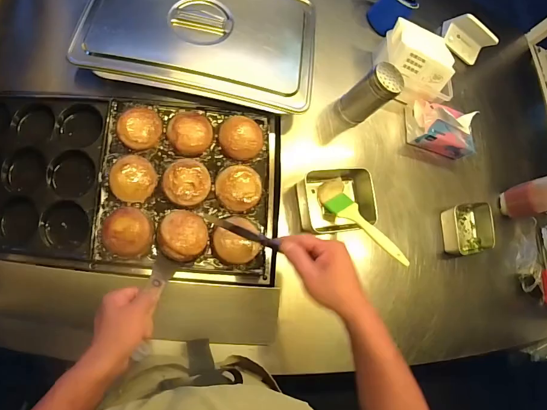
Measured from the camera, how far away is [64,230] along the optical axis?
531 mm

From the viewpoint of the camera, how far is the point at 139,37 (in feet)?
1.90

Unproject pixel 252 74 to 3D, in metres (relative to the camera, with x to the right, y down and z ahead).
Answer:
(-0.030, -0.229, 0.628)

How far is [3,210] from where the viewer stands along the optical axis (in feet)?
1.62

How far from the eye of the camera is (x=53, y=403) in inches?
12.97

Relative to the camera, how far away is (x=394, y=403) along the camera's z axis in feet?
1.26

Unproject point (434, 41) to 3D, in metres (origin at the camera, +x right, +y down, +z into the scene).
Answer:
(0.371, -0.347, 0.703)

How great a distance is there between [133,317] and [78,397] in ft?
0.40

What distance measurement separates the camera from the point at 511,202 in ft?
2.57

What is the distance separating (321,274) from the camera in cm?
44.8

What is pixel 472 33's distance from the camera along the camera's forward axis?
2.704ft

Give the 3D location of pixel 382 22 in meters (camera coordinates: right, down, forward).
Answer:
(0.272, -0.413, 0.764)

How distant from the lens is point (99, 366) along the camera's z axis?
364 mm
